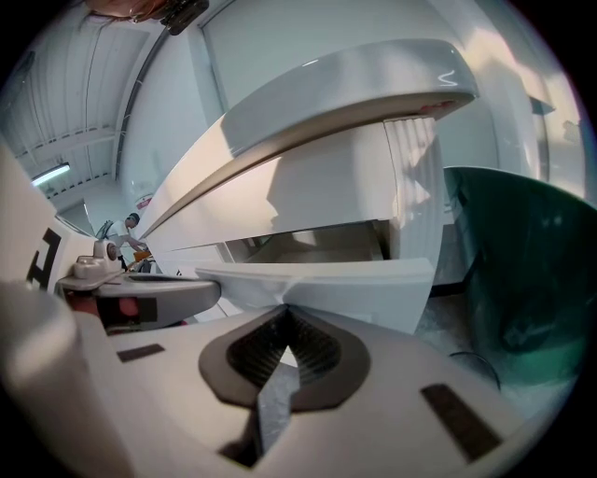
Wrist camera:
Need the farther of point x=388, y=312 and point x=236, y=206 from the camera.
point x=236, y=206
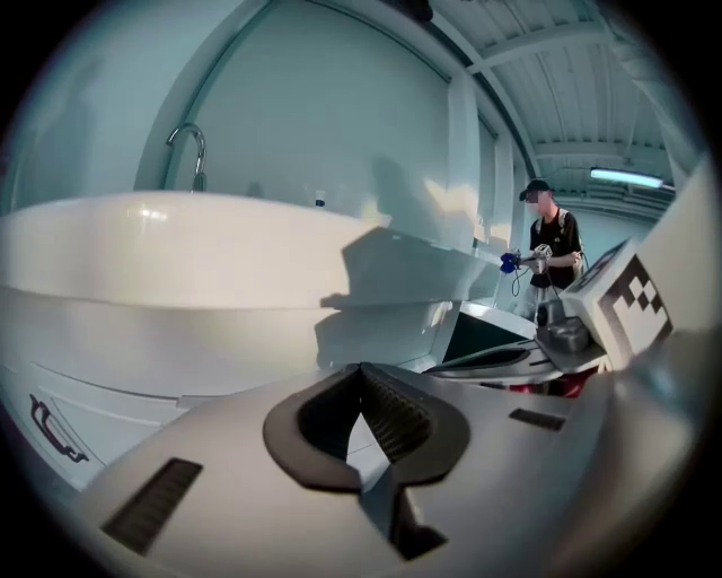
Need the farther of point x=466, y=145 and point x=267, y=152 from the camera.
point x=466, y=145
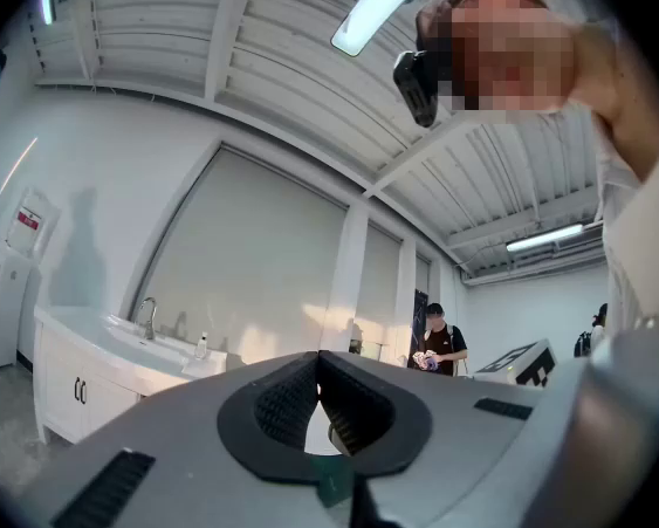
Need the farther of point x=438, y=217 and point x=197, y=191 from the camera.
point x=438, y=217
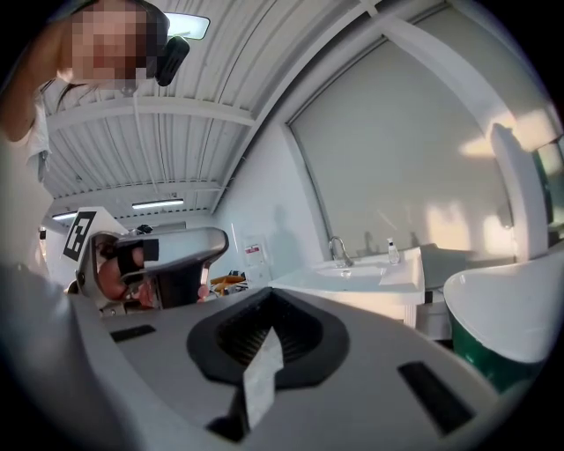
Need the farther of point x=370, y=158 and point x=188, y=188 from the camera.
point x=188, y=188
